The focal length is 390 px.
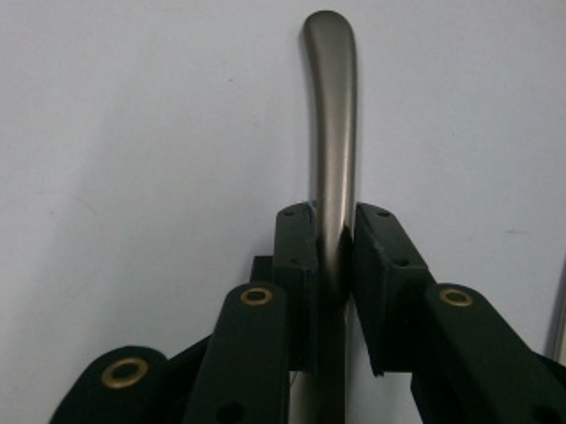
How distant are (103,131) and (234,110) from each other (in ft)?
0.15

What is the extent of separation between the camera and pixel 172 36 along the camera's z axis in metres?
0.15

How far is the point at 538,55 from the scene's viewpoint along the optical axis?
141mm

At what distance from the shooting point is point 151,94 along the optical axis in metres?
0.14

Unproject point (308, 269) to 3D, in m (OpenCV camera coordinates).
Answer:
(0.005, 0.011, 0.072)

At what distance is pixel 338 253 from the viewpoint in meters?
0.10

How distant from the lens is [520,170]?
0.404ft

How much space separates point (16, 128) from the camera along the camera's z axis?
13.5cm

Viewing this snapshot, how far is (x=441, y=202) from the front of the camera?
12.0 cm

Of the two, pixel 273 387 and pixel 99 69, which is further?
pixel 99 69

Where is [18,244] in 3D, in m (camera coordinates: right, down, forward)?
(-0.080, 0.010, 0.119)

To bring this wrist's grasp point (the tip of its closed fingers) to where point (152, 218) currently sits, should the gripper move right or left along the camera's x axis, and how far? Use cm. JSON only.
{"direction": "left", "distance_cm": 5.5}

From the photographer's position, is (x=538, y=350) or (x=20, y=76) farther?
(x=20, y=76)

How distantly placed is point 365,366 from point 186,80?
114 millimetres

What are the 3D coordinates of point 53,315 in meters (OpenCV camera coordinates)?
(-0.065, 0.029, 0.110)

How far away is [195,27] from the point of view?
152 millimetres

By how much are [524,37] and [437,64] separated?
3.8 centimetres

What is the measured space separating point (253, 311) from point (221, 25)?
127mm

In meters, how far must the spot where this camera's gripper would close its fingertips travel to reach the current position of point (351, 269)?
0.02

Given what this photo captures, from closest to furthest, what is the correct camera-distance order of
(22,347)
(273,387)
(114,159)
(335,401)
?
1. (273,387)
2. (335,401)
3. (22,347)
4. (114,159)

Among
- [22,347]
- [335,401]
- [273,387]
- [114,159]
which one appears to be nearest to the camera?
[273,387]

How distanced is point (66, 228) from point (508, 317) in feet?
0.44

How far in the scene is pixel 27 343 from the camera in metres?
0.11

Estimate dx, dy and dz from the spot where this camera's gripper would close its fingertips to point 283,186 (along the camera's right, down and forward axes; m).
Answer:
(-0.014, -0.016, 0.011)

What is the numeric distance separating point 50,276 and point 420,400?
10.5cm

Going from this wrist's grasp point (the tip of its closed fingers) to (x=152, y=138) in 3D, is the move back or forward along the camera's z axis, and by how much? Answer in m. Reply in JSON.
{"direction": "forward", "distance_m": 0.019}

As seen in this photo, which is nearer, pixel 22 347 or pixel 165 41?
pixel 22 347
